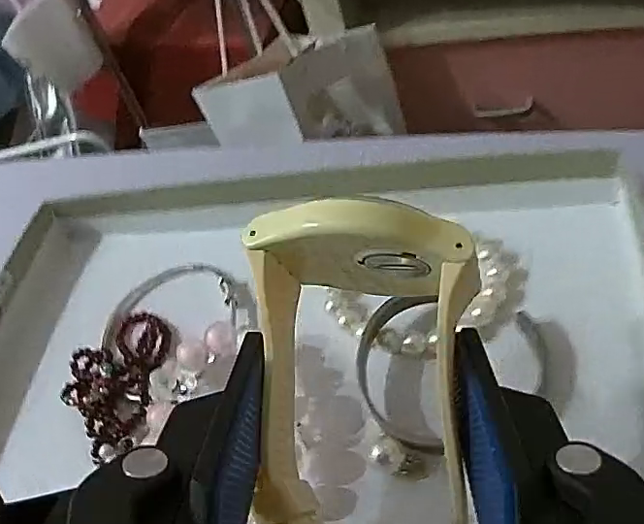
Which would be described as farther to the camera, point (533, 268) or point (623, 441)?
point (533, 268)

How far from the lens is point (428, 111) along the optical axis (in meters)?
0.642

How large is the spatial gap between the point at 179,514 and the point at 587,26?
594mm

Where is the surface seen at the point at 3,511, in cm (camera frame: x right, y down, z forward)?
(-4.5, 3.6, 7.1)

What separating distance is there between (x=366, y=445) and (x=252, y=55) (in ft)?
1.622

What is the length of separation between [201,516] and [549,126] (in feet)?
2.131

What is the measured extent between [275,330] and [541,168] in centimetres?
15.9

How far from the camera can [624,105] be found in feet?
1.933

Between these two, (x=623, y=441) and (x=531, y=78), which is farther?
(x=531, y=78)

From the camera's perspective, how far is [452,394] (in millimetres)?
110

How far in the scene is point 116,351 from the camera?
25.5 centimetres

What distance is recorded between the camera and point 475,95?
0.619 m

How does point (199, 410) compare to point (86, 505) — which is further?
point (199, 410)

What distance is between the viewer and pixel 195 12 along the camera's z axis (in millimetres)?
650

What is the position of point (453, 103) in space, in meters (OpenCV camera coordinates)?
(0.144, -0.174, 0.632)

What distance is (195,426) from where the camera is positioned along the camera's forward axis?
0.306ft

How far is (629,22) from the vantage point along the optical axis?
1.667ft
